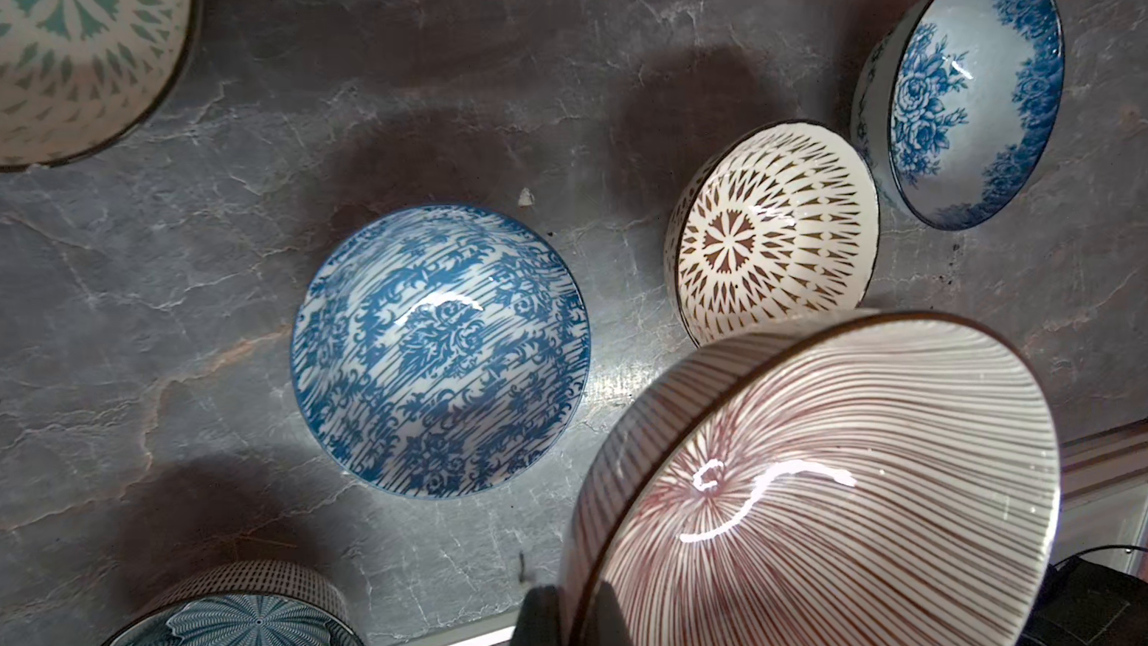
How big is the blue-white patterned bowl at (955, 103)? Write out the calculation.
True size ≈ 12.5 cm
Opposite edges: (880, 187), (1056, 7)
Apparent size = sqrt((1056 - 880)^2 + (187 - 7)^2) = 252 px
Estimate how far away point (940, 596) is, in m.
0.125
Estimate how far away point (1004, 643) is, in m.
0.116
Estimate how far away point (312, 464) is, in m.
0.251
